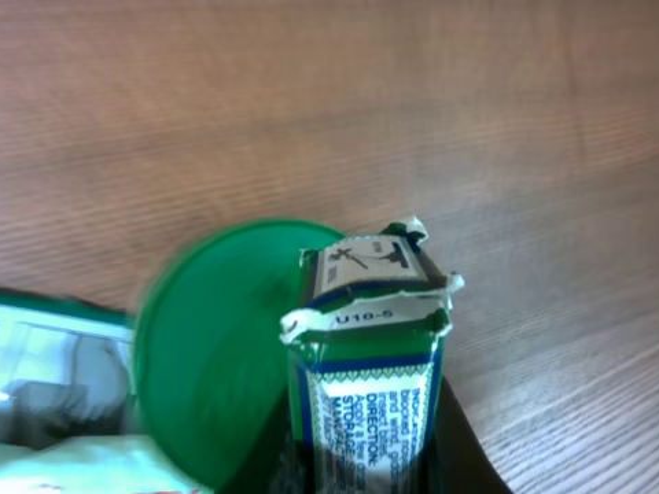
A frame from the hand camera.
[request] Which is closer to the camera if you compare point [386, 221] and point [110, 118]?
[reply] Point [110, 118].
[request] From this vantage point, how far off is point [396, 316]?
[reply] 6.1 centimeters.
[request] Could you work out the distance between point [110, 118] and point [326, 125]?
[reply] 8.4 centimeters.
